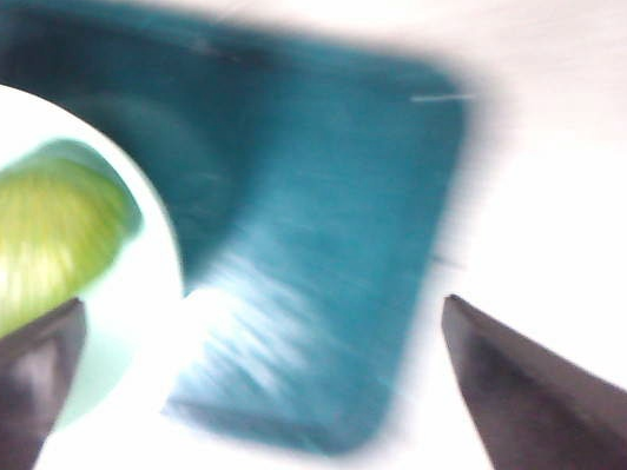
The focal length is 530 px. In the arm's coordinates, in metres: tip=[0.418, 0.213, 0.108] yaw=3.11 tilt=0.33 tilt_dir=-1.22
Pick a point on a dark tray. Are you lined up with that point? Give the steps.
Dark tray: pixel (297, 157)
Where the gripper would land: (291, 251)
Gap right in the image ≈ 0.002 m
Gap up in the image ≈ 0.035 m
Image right, in the arm's axes = (cos(yaw), sin(yaw)) = (cos(3.11), sin(3.11)) = (-1.000, 0.032)
Image up, in the arm's axes = (-sin(yaw), cos(yaw)) = (-0.032, -1.000)
Move = gap right × image right + gap up × image up = 0.002 × (-1.000, 0.032) + 0.035 × (-0.032, -1.000) = (-0.003, -0.035) m
Target = tip + move = (0.418, 0.213) + (-0.003, -0.035) = (0.415, 0.178) m
Distance to move = √((-0.003)² + (-0.035)²) = 0.035 m
Lined up (within 0.02 m)? 0.035 ≥ 0.02, so no
